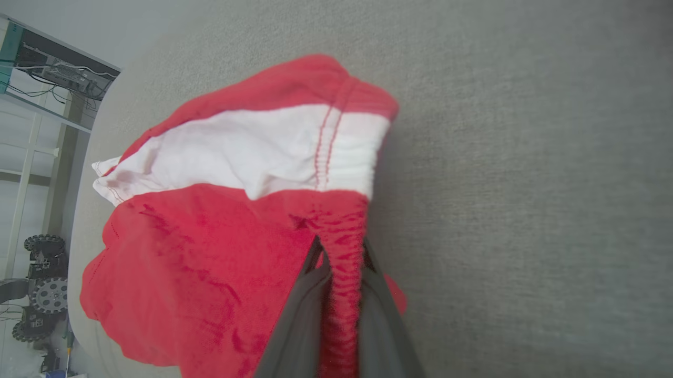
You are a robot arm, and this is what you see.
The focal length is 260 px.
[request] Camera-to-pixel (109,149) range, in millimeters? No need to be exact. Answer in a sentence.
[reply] The depth at pixel (109,149) is 353 millimeters.
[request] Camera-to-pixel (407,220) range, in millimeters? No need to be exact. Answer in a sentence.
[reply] The depth at pixel (407,220) is 111 millimeters.
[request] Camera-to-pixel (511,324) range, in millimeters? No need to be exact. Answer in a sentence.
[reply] The depth at pixel (511,324) is 88 millimeters.
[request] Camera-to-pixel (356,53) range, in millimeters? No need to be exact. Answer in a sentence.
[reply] The depth at pixel (356,53) is 139 millimeters.
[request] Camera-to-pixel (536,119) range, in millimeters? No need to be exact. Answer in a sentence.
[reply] The depth at pixel (536,119) is 91 millimeters.
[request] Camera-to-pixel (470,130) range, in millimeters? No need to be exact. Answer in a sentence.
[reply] The depth at pixel (470,130) is 102 millimeters.
